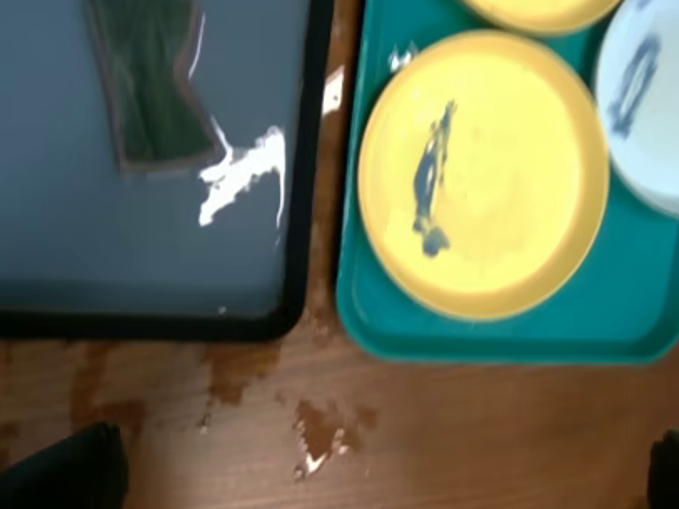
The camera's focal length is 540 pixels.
**From the tips of the fingers, how far is it to the spot seen at (150, 79)? Give it in centimetres. Just the number.**
26.7

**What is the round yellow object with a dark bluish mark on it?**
A yellow plate or shallow dish

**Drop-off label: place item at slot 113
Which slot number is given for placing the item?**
Slot 113

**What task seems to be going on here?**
It looks like dishes are being washed or sorted using trays.

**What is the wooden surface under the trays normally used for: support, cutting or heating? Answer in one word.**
Support

